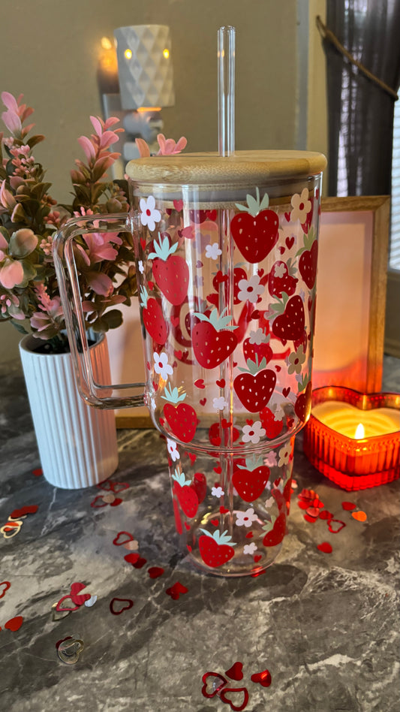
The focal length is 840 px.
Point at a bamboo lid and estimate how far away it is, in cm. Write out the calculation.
Location: (227, 168)
Endpoints: (126, 171), (326, 164)
Apparent span = √((326 - 126)² + (171 - 164)²) = 200 px
Real span ≈ 9.4 cm
Distance from the camera = focal length × real span / apparent span = 840 × 9.4 / 200 = 39.5 cm
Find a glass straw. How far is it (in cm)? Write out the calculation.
Location: (227, 90)
Endpoints: (227, 25), (227, 155)
Apparent span = 155 - 25 = 130 px
Real span ≈ 6.6 cm
Distance from the camera = focal length × real span / apparent span = 840 × 6.6 / 130 = 42.6 cm
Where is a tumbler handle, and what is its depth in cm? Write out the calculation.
Location: (76, 310)
Endpoints: (78, 217), (99, 406)
Apparent span = √((99 - 78)² + (406 - 217)²) = 190 px
Real span ≈ 10.6 cm
Distance from the camera = focal length × real span / apparent span = 840 × 10.6 / 190 = 46.9 cm
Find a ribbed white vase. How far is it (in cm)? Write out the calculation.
Location: (69, 417)
Endpoints: (33, 336), (88, 485)
Apparent span = √((88 - 33)² + (485 - 336)²) = 159 px
Real span ≈ 10.1 cm
Distance from the camera = focal length × real span / apparent span = 840 × 10.1 / 159 = 53.4 cm
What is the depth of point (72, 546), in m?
0.50
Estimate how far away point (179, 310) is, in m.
0.43
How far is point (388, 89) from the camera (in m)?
0.69
